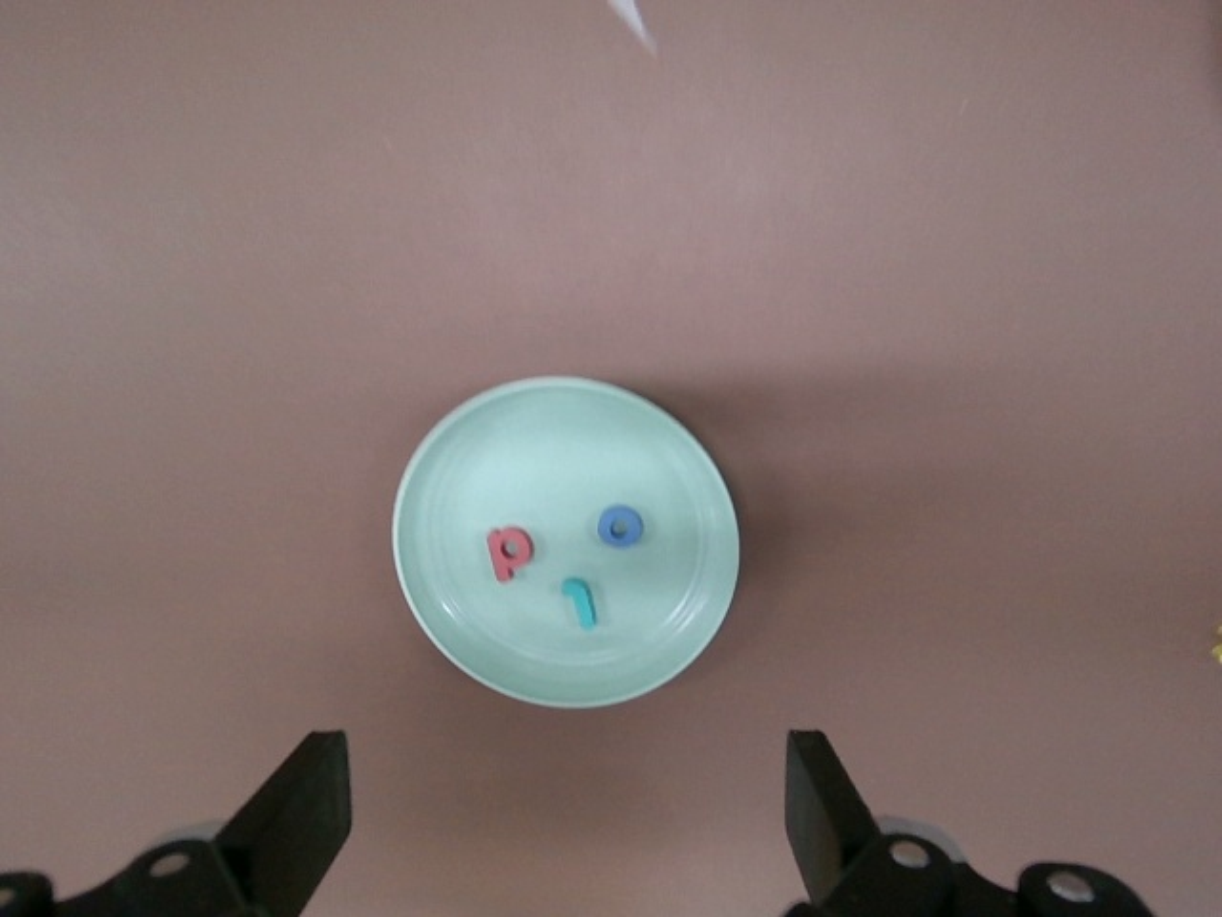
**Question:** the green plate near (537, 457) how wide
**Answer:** ~19.5 cm.

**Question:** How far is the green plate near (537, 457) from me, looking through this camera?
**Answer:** ~42.8 cm.

